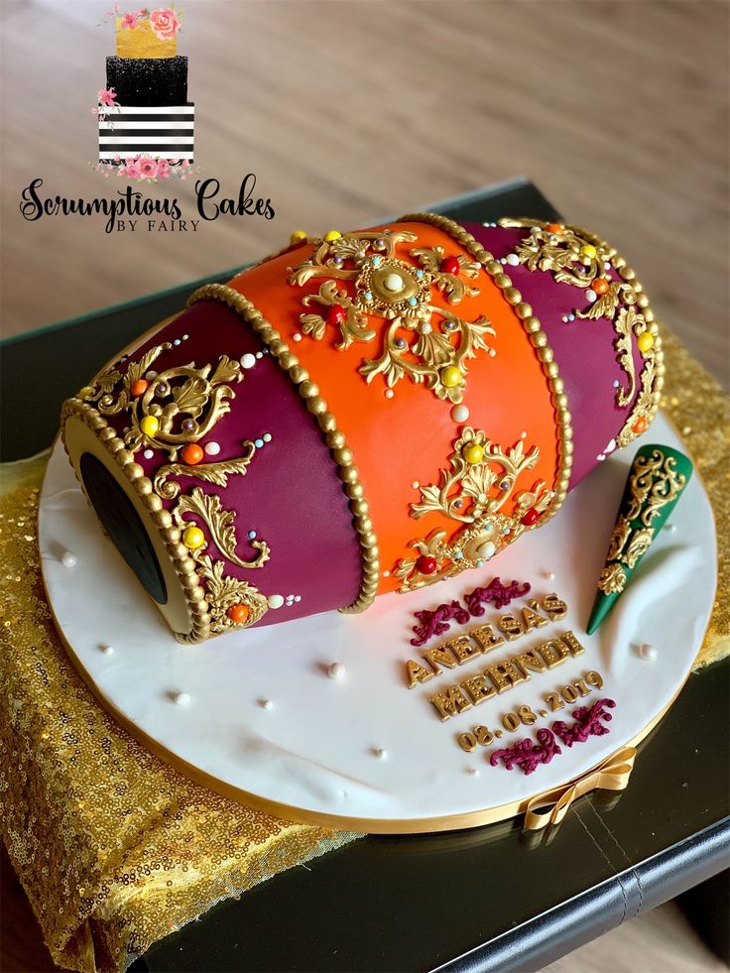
(1) What size is the gold bow @ (578, 788) along its longest edge?
Solution: about 0.073 m
(2) What does the dholak shaped cake @ (364, 418) measure lengthwise?
Solution: about 0.321 m
